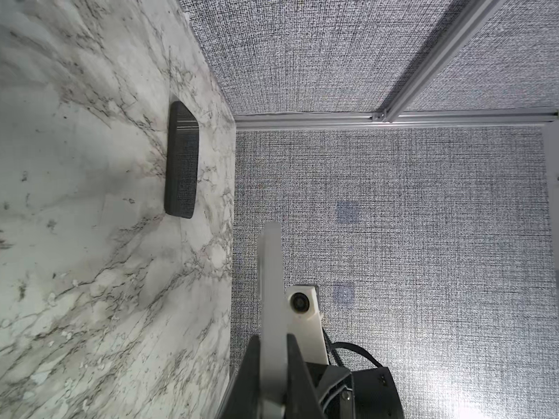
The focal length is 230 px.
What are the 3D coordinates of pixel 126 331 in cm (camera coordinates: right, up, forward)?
(-15.6, -11.6, 22.8)

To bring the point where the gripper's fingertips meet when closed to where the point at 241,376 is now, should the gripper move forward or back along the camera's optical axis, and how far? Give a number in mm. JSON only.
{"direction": "back", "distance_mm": 25}

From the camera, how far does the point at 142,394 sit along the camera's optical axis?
25.1 cm

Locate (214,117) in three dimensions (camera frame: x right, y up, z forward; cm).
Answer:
(-14.2, 18.7, 50.9)

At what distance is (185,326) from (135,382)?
0.123m

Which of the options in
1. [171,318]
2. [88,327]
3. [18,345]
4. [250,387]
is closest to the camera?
[250,387]

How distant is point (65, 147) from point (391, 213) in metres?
0.762

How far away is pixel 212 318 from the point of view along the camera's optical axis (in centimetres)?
49.3

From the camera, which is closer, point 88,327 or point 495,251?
point 88,327

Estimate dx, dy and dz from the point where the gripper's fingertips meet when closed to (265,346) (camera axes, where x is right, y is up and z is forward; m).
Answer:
(0.001, 0.013, -0.021)

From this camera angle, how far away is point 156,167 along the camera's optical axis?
0.284 m

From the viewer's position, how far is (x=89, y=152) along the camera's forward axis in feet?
0.607

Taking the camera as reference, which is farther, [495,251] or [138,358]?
[495,251]

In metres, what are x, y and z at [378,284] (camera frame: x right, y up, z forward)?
(0.299, -0.213, 0.722)

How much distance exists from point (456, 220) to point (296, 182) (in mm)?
487

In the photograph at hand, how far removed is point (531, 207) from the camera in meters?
0.734

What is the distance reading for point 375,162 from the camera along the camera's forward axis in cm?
75.3

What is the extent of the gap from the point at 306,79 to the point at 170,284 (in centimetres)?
50.6

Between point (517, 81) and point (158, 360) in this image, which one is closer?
point (158, 360)

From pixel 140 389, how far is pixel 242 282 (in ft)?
1.591

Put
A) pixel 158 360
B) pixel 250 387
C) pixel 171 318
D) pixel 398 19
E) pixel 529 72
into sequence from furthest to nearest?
1. pixel 529 72
2. pixel 398 19
3. pixel 171 318
4. pixel 158 360
5. pixel 250 387

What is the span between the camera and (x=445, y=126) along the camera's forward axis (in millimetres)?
755

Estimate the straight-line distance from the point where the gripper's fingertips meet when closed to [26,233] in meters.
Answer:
0.165

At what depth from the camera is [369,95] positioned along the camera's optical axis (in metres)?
0.637

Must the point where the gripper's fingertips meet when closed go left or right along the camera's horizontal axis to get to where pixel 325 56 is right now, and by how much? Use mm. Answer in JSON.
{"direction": "right", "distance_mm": 99}

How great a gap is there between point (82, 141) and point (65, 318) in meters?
0.127

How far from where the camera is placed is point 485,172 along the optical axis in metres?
0.743
